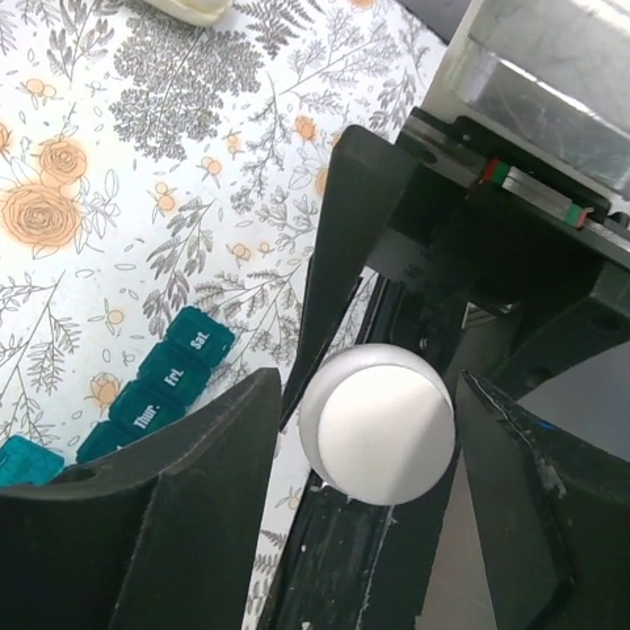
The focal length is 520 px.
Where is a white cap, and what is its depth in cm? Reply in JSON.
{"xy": [376, 419], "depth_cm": 14.3}
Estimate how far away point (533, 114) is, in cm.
8.7
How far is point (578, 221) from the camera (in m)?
0.138
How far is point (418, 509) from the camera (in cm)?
42.4
